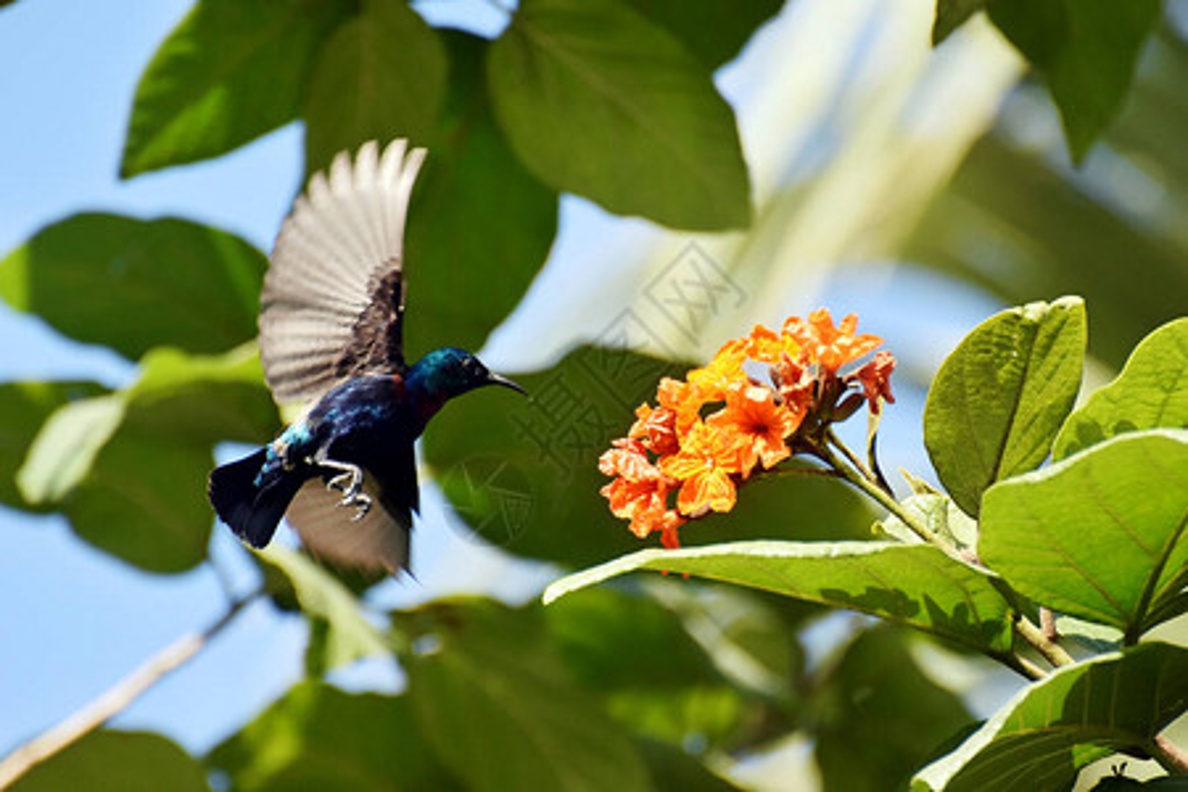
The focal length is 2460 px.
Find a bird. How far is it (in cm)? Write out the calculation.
Pixel: (344, 373)
Endpoints: (328, 558), (365, 146)
Size in pixels = √((365 - 328)² + (558 - 146)²) = 414 px
Real size ≈ 8.8 cm
Distance from the camera = focal length × real size / size in pixels = 2460 × 8.8 / 414 = 52.3 cm
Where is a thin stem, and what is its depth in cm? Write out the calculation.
Pixel: (888, 502)
Endpoints: (819, 450), (962, 561)
Size in pixels = √((962 - 819)² + (561 - 450)²) = 181 px
Real size ≈ 3.4 cm
Distance from the camera = focal length × real size / size in pixels = 2460 × 3.4 / 181 = 46.2 cm
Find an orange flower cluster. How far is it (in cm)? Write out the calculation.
Pixel: (737, 421)
Endpoints: (611, 502), (877, 336)
Size in pixels = √((877 - 611)² + (502 - 336)²) = 314 px
Real size ≈ 6.2 cm
Distance from the camera = focal length × real size / size in pixels = 2460 × 6.2 / 314 = 48.6 cm
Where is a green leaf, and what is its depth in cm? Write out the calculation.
Pixel: (840, 584)
Endpoints: (561, 579), (1009, 605)
Size in pixels = √((1009 - 561)² + (605 - 579)²) = 449 px
Real size ≈ 8.5 cm
Distance from the camera = focal length × real size / size in pixels = 2460 × 8.5 / 449 = 46.6 cm
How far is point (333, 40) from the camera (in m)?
0.690
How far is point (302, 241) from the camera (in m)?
0.522
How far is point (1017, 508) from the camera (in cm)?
44.4
